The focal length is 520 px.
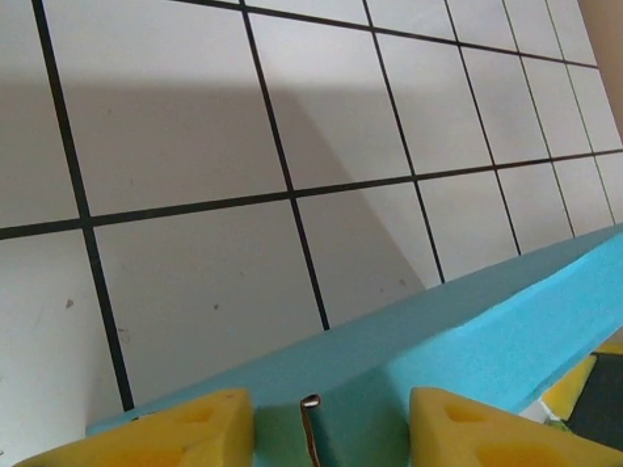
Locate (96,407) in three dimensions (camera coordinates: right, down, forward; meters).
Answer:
(-0.075, 0.061, 0.182)

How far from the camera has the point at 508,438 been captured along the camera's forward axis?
0.071 m

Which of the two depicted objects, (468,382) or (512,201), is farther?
(512,201)

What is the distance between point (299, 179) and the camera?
0.264 m

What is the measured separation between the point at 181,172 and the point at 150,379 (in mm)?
85

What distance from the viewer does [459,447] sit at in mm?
69

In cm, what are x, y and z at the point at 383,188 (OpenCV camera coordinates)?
(4.2, -2.7, 30.3)

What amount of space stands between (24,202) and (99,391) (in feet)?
0.234

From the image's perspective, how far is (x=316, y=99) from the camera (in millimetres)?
284

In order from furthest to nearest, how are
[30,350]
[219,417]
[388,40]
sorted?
1. [388,40]
2. [30,350]
3. [219,417]

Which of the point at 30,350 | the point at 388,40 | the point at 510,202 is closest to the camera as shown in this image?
the point at 30,350

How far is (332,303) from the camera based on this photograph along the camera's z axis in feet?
0.853

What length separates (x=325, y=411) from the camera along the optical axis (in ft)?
0.273

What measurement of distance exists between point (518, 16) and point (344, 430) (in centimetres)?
49.6

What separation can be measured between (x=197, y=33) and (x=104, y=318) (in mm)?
137

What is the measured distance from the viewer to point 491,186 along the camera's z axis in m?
0.380

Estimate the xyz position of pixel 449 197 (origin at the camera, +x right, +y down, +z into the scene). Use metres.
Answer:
(0.091, -0.024, 0.343)

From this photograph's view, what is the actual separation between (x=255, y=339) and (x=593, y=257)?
0.137 metres

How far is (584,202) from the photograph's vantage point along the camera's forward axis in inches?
18.87

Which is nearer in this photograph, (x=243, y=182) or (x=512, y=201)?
(x=243, y=182)

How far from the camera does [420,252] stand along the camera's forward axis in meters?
0.312

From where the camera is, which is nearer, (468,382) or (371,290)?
(468,382)

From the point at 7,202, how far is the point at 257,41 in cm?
14.6
